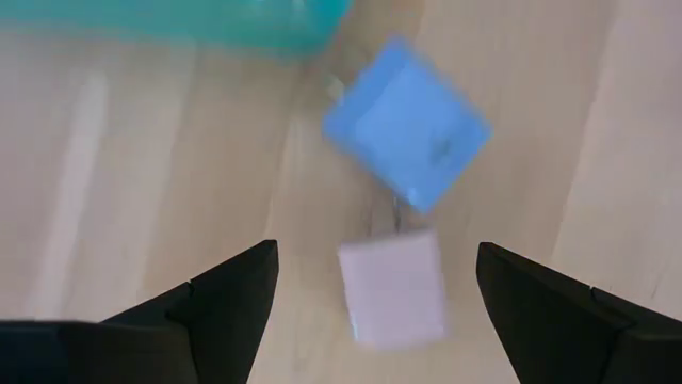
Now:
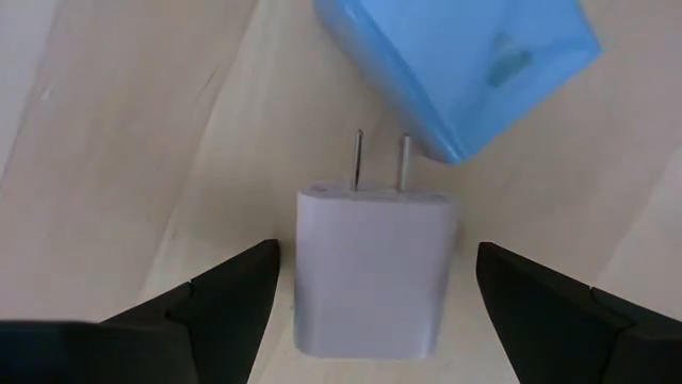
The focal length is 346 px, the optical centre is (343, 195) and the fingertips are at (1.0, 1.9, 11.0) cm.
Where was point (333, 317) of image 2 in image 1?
[373, 323]
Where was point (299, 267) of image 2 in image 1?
[346, 295]
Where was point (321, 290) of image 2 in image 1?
[362, 307]
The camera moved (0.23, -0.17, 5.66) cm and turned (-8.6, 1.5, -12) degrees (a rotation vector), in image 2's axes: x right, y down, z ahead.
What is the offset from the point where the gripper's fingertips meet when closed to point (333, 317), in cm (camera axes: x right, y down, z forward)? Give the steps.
Same point in image 1: (373, 323)
Lens distortion: small
Without the rotation = (373, 323) rotated by (8.6, -1.5, 12) degrees = (342, 269)
Disparity in y = 269 - 317 = -48 px
Pixels from centre = 269 - 195 = 74 px
Depth = (focal length * move down - pixels from centre * move ahead) / disparity = (346 * (-0.17) - 74 * 5.66) / (-48) = (-58.82 - 418.84) / (-48) = -477.66 / (-48) = 10.0 cm
Right of the camera = (x - centre x) * depth / focal length = (333 - 343) * 10.0 / 346 = -0.3 cm
Down from the camera = (y - centre y) * depth / focal length = (317 - 195) * 10.0 / 346 = 3.5 cm
From the fingertips = (right, down, depth) - fingertips = (-0.3, 3.5, 10.0) - (1.0, 1.9, 11.0) = (-1.3, 1.6, -1.0) cm
Would the fingertips close on that exact spot? maybe
